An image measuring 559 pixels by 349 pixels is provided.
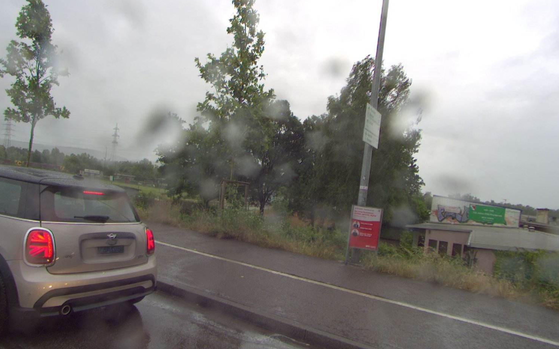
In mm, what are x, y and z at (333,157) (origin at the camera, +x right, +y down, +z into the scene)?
(4658, -1392, 33120)

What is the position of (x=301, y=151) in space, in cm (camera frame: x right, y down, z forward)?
(225, -227, 3960)

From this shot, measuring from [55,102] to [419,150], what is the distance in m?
46.3

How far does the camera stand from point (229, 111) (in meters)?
10.3

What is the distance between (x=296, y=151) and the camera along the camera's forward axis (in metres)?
40.0

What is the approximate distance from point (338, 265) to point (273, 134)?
15.0ft

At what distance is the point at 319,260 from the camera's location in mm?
8175

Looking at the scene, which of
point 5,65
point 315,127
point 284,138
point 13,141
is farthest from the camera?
point 284,138

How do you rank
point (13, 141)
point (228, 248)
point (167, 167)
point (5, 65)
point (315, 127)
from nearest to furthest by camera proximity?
point (228, 248), point (5, 65), point (13, 141), point (315, 127), point (167, 167)

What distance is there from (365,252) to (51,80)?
1738 cm

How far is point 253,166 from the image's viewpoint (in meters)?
41.0

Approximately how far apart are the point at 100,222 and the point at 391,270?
5949mm

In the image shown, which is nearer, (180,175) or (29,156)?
(29,156)

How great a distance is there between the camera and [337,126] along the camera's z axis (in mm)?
35487

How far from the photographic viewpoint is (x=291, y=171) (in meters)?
39.4

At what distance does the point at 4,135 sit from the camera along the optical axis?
20.0 meters

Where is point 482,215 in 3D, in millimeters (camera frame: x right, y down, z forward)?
(26512, 5268, 50660)

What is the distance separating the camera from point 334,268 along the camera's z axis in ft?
24.6

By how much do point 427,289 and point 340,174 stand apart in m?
28.6

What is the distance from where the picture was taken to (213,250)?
7789 millimetres

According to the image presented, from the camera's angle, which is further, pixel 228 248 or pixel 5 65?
pixel 5 65

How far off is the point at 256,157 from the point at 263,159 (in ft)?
2.47

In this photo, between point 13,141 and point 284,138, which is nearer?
point 13,141
